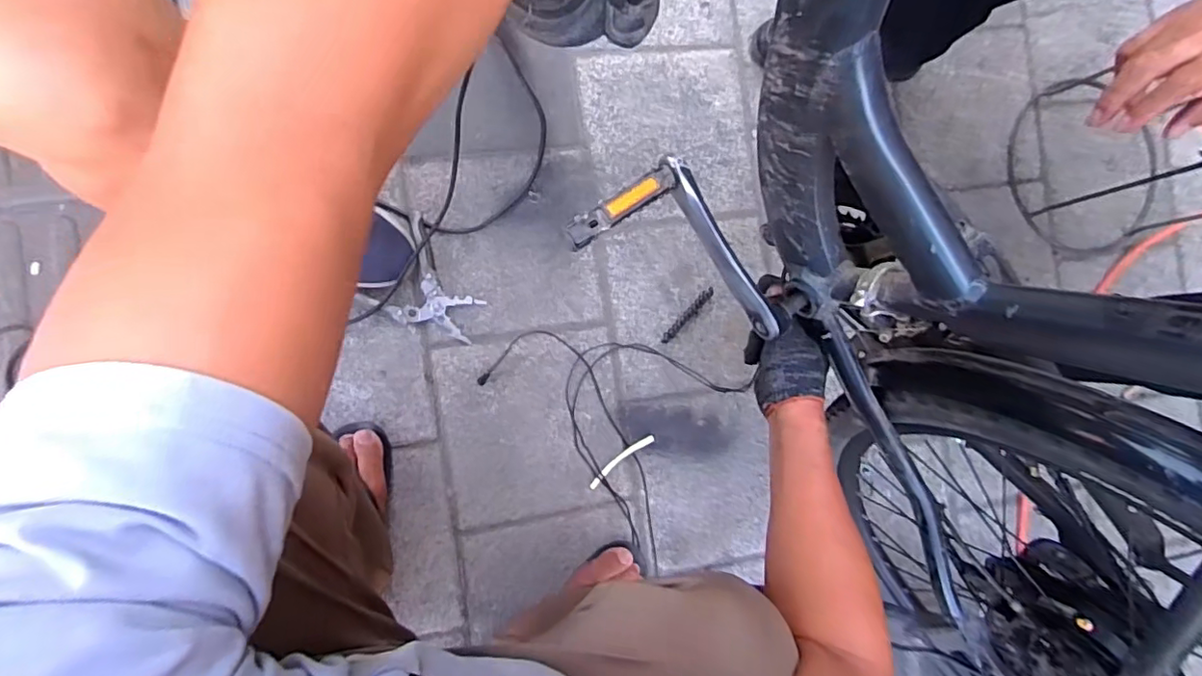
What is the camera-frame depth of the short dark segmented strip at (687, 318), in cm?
86.3
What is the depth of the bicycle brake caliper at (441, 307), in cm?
79.5
